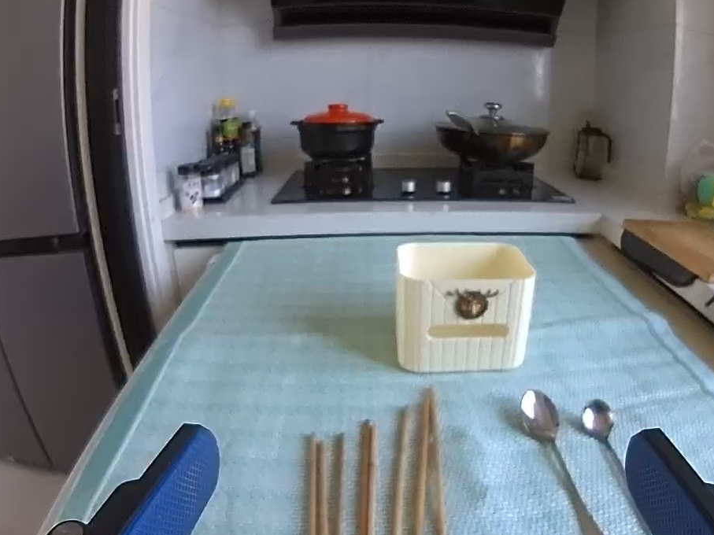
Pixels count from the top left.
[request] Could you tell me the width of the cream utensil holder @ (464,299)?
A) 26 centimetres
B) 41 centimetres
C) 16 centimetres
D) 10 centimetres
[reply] C
